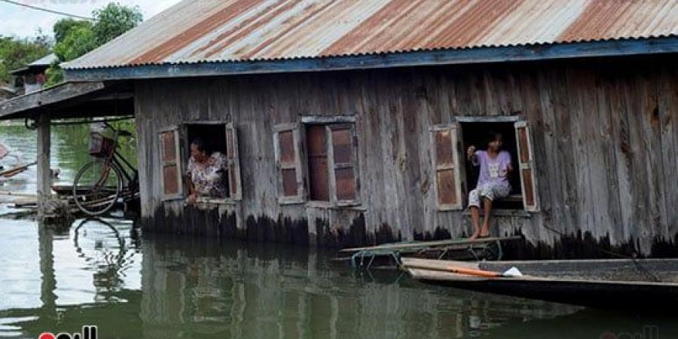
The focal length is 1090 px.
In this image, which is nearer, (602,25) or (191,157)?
(602,25)

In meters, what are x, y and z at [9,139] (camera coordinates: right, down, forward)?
(-13.20, -1.19, 43.84)

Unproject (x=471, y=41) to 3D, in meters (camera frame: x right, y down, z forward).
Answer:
(1.42, -1.36, 11.66)

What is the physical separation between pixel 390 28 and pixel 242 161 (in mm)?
3036

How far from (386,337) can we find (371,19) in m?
5.38

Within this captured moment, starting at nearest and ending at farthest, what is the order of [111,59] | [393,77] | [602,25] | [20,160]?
1. [602,25]
2. [393,77]
3. [111,59]
4. [20,160]

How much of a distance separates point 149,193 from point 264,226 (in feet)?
7.64

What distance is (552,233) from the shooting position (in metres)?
12.0

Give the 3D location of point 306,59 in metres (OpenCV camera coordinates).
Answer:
(-0.38, -1.29, 12.91)

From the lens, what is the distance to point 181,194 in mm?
15641

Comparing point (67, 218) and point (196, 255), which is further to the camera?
point (67, 218)

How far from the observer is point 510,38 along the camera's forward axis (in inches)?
449

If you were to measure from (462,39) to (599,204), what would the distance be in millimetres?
2297

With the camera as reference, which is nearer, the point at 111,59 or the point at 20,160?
the point at 111,59

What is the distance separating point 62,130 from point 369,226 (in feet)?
132

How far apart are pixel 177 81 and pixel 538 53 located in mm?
6378

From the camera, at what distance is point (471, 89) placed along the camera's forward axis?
12484mm

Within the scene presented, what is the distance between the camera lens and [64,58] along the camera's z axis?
6000 centimetres

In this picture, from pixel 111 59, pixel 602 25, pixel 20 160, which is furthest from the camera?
pixel 20 160

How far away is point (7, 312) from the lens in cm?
1117

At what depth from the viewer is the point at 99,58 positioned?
16.1 metres

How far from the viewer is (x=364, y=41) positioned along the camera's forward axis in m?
12.9

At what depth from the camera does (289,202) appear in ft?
47.0
